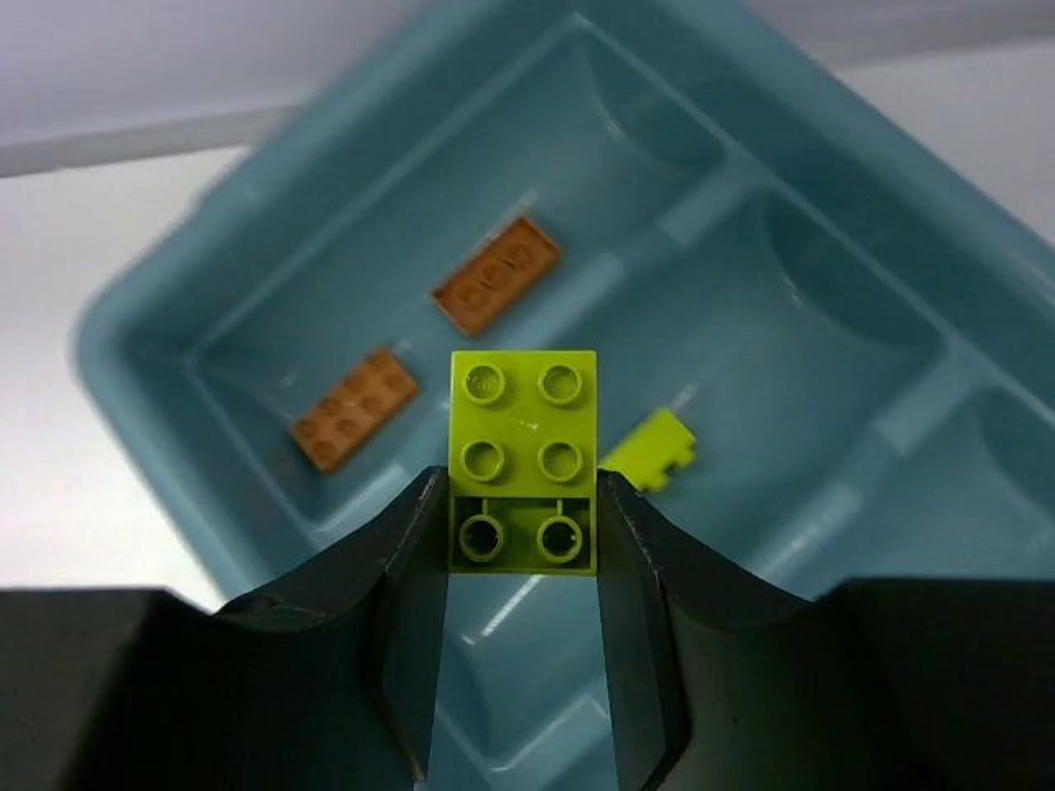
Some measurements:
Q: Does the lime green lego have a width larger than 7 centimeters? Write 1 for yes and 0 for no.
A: 0
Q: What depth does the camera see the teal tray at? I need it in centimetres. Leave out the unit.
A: 26.6
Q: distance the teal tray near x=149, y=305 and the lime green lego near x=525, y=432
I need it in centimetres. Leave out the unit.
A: 20.7
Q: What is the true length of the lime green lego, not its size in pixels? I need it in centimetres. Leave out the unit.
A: 4.7
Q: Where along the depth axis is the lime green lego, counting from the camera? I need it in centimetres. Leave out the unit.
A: 13.6
